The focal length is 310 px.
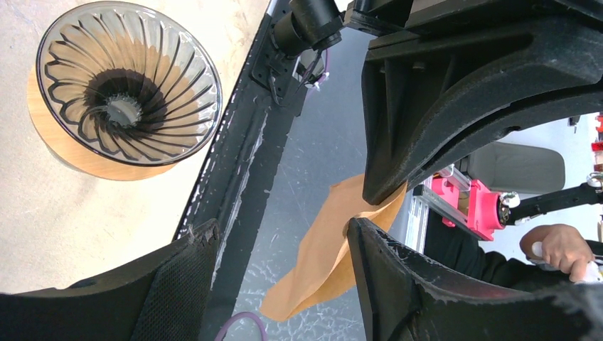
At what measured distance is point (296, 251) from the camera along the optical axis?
0.51 m

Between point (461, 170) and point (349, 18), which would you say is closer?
point (349, 18)

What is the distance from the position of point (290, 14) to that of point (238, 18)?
3.40 inches

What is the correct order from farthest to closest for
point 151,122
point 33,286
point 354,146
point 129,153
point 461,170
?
point 461,170 > point 354,146 > point 33,286 > point 151,122 > point 129,153

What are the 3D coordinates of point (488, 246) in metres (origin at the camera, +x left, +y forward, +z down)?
(-0.623, 1.037, 0.251)

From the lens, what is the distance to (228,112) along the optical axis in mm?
458

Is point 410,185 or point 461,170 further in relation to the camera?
point 461,170

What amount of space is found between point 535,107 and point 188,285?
0.441 ft

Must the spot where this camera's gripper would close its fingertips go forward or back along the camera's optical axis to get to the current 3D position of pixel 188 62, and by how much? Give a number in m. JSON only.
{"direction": "forward", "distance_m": 0.089}

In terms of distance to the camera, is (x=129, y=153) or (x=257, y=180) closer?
(x=129, y=153)

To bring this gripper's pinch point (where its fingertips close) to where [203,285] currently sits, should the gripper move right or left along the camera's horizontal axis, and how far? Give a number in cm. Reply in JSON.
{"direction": "left", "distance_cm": 3.5}

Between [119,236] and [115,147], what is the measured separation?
206 mm

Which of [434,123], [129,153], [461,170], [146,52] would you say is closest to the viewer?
[434,123]

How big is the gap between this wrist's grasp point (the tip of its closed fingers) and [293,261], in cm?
37.6

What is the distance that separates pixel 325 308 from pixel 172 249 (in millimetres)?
490

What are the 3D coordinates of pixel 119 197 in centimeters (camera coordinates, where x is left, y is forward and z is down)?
(21.9, 35.7, 2.8)

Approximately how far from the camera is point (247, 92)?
481 mm

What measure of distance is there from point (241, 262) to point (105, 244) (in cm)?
17.3

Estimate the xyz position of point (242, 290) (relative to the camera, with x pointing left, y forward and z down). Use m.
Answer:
(0.091, 0.440, 0.169)

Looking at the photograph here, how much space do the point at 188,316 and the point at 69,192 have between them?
30.4 centimetres

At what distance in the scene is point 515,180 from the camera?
2087 mm

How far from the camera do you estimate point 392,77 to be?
0.457ft

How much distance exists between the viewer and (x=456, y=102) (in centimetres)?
10.2

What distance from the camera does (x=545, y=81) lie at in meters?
0.08

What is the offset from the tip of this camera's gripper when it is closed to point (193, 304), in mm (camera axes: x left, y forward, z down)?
(35, -33, 25)

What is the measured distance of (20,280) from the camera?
0.968ft

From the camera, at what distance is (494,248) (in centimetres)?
102.6
